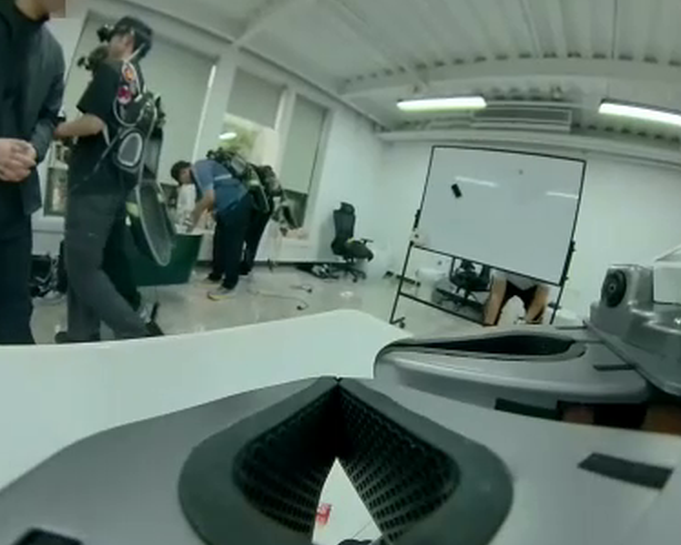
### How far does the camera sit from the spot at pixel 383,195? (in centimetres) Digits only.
465.2

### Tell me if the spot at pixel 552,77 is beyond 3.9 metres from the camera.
No.

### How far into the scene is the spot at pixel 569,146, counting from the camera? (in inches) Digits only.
106.9

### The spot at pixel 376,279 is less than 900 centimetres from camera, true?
Yes.

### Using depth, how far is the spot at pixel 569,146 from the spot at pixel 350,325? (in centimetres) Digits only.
376.2

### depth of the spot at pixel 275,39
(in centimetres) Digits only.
247.5

